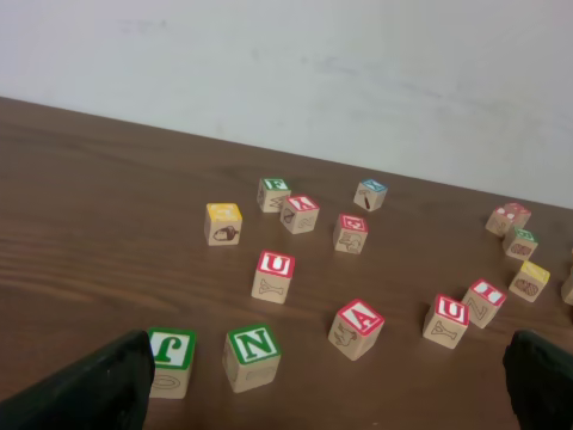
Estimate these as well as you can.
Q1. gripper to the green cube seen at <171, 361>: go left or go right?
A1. Left

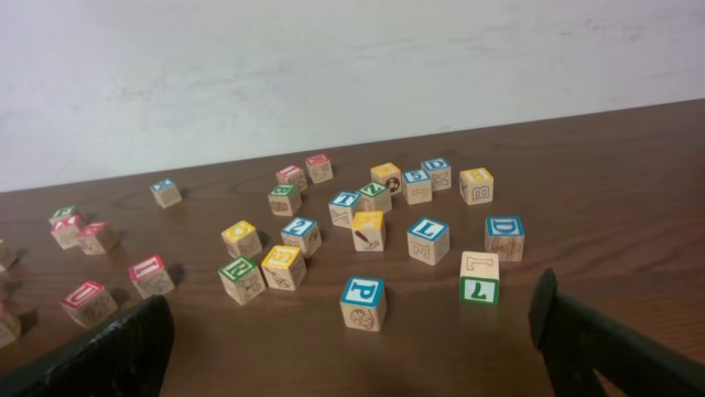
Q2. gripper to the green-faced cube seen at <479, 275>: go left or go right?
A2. Right

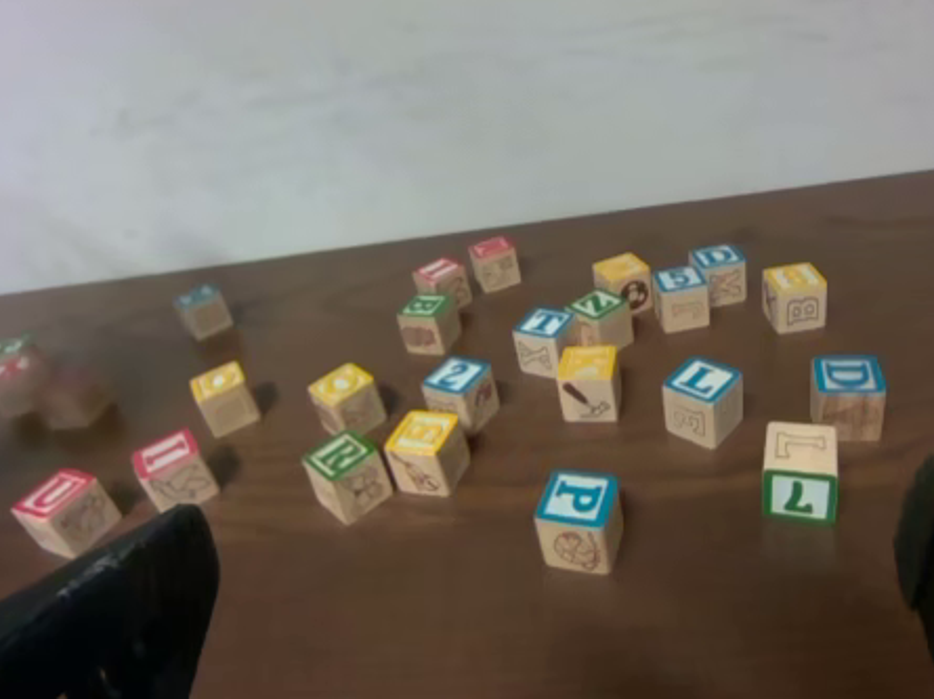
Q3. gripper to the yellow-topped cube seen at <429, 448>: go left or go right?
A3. Left

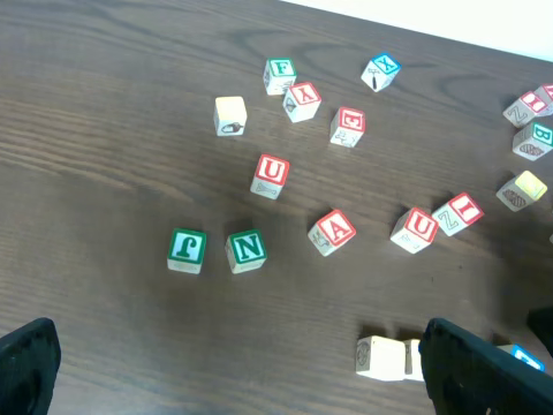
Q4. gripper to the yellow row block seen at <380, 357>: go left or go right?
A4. Right

